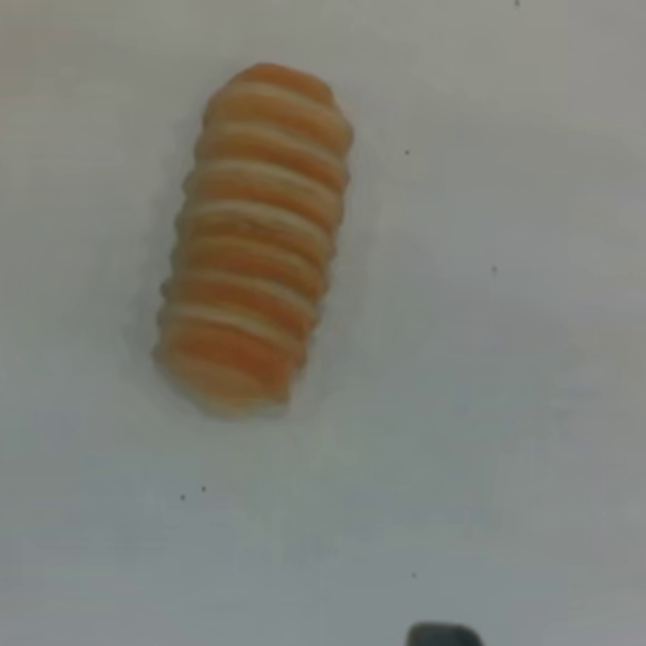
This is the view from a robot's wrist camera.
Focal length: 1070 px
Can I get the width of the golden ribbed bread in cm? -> 6.1
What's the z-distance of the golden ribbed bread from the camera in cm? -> 40.8
